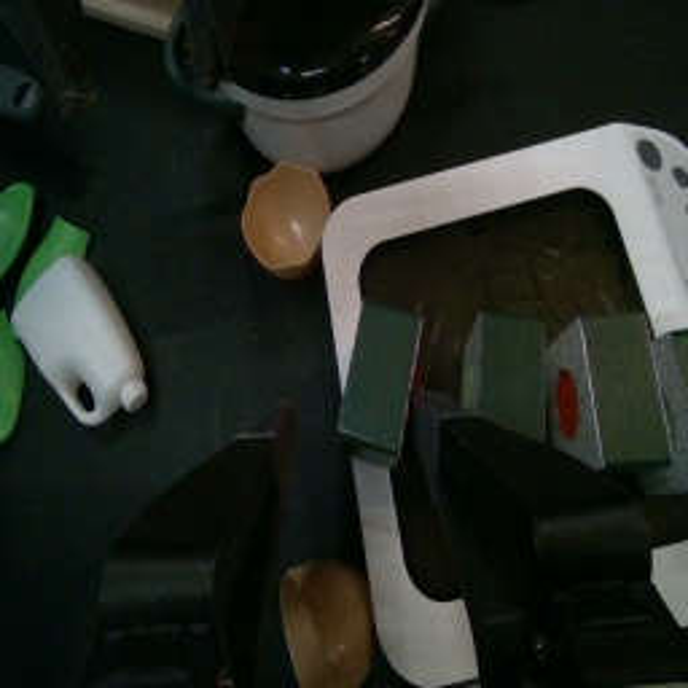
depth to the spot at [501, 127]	22.4 cm.
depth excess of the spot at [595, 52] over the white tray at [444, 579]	7.7 cm.
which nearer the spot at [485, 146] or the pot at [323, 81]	The pot at [323, 81].
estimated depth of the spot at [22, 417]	21.4 cm.
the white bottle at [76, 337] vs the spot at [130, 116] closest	The white bottle at [76, 337].
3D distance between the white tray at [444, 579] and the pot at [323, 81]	15.5 cm.
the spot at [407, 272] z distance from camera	18.6 cm.
